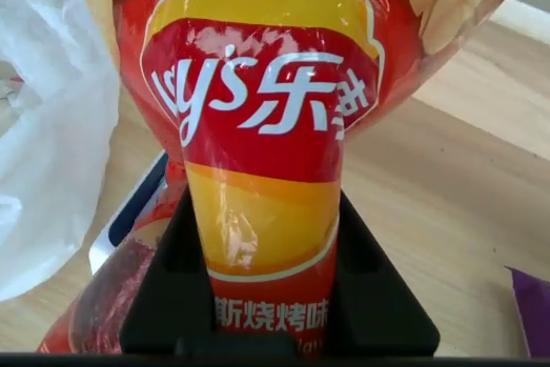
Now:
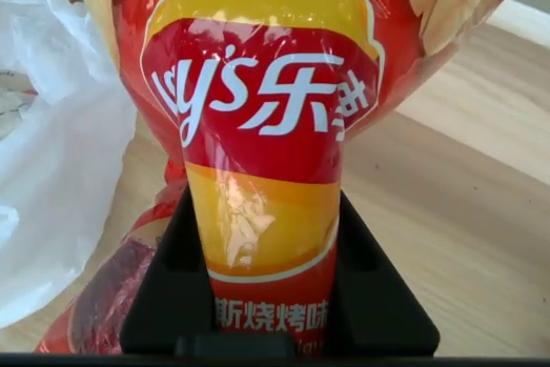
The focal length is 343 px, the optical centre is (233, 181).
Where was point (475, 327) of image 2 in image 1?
[431, 276]
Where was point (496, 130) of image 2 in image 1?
[464, 95]
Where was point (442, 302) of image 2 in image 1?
[402, 256]
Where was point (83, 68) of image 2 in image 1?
[65, 59]
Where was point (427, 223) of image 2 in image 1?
[394, 186]
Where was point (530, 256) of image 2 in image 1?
[486, 211]
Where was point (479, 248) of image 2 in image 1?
[440, 207]
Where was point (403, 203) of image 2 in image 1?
[372, 169]
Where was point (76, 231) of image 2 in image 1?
[72, 212]
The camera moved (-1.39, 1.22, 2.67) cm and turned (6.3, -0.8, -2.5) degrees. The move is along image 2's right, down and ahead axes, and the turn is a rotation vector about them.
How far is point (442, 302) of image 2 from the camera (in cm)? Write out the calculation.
Same point in image 1: (402, 256)
Lens distortion: small
With the camera's turn undone = (402, 256) rotated by (-6.3, 0.8, 2.5) degrees = (409, 305)
Disparity in x = 409 - 442 = -33 px
Pixels from centre = 409 - 233 = 176 px
Depth = (focal length * move right - pixels from centre * move ahead) / disparity = (343 * (-1.39) - 176 * 2.67) / (-33) = (-476.77 - 469.92) / (-33) = -946.69 / (-33) = 28.7 cm
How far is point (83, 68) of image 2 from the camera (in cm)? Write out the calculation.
Same point in image 1: (65, 59)
Lens distortion: small
With the camera's turn undone = (65, 59) rotated by (-6.3, 0.8, 2.5) degrees = (81, 94)
Disparity in y = 94 - 68 = 26 px
Pixels from centre = 94 - 181 = -87 px
Depth = (focal length * move down - pixels from centre * move ahead) / disparity = (343 * 1.22 - (-87) * 2.67) / 26 = (418.46 - (-232.29)) / 26 = 650.75 / 26 = 25.0 cm
